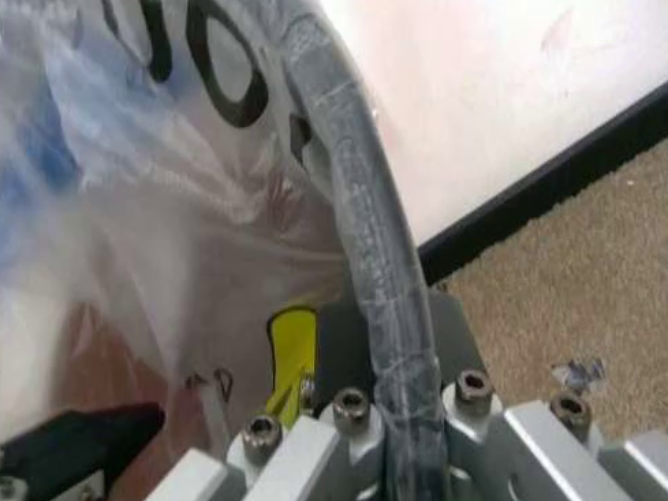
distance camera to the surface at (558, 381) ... 41 centimetres.
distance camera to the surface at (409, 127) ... 44 centimetres.
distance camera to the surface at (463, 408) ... 9 centimetres.
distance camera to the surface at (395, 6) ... 38 centimetres.
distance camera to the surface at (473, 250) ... 52 centimetres.
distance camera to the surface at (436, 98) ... 42 centimetres.
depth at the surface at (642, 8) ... 42 centimetres.
